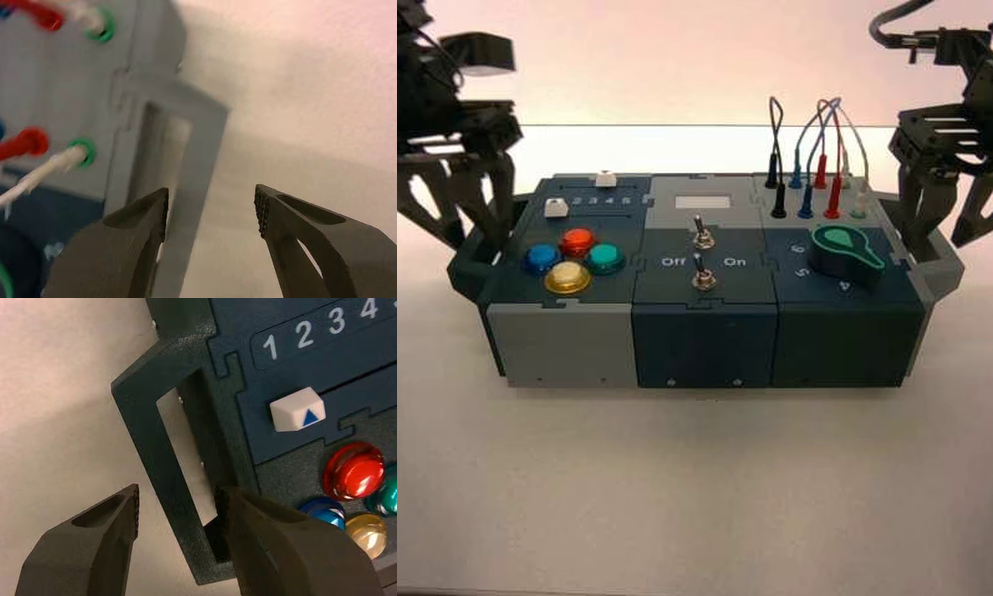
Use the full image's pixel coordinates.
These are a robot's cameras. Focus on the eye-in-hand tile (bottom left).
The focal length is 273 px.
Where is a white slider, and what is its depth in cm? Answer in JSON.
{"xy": [297, 409], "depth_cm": 10.8}
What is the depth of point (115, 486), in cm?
21.9
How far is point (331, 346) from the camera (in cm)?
11.5
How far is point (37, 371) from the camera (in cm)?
18.0
